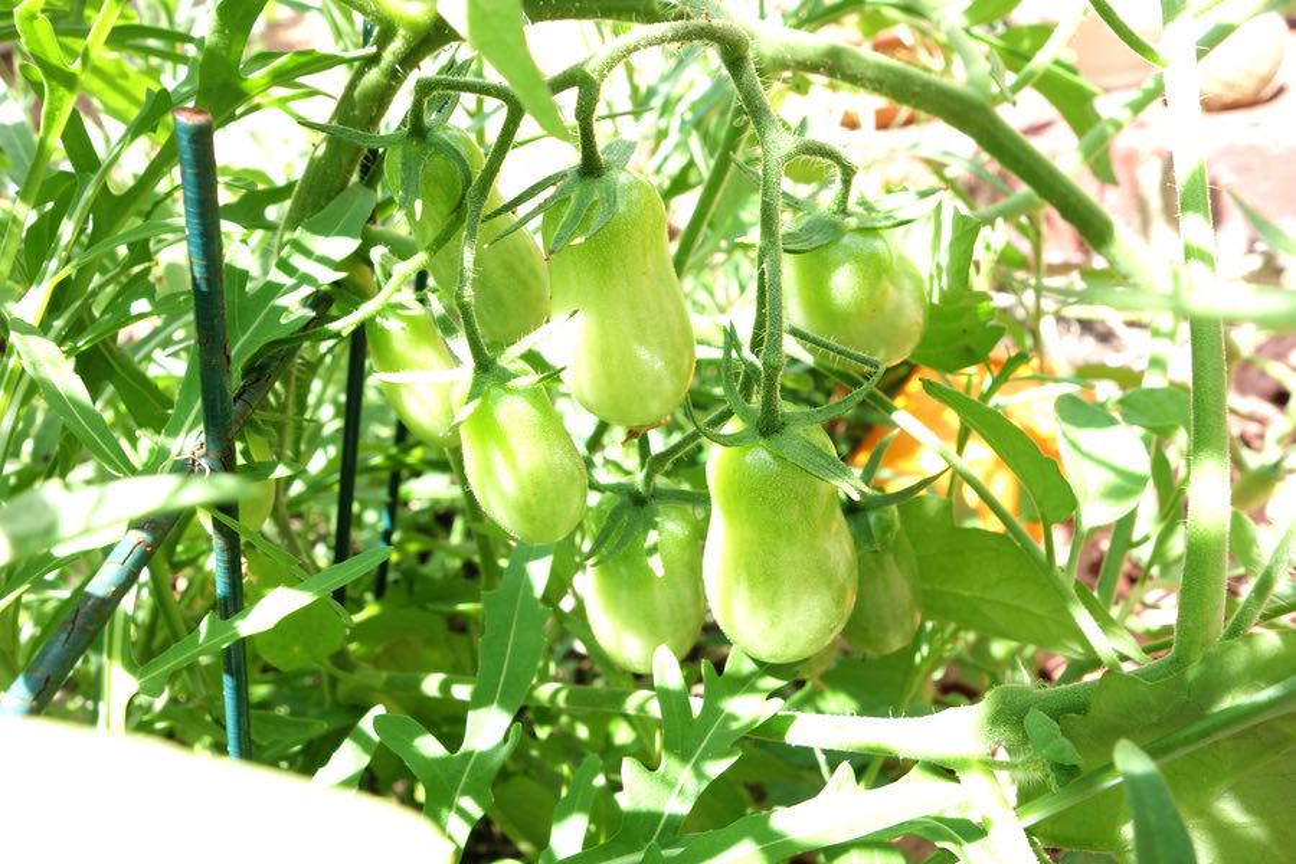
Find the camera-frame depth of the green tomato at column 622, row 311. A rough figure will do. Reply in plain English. The depth at the green tomato at column 622, row 311 is 47 cm.
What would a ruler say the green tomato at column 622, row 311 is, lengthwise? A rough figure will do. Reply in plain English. Judging from the image, the green tomato at column 622, row 311 is about 6 cm long.
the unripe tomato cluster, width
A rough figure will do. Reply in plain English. The unripe tomato cluster measures 11 cm across.
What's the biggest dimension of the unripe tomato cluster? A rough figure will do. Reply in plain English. Judging from the image, the unripe tomato cluster is about 18 cm long.
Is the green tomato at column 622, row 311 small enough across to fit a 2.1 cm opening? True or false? False.
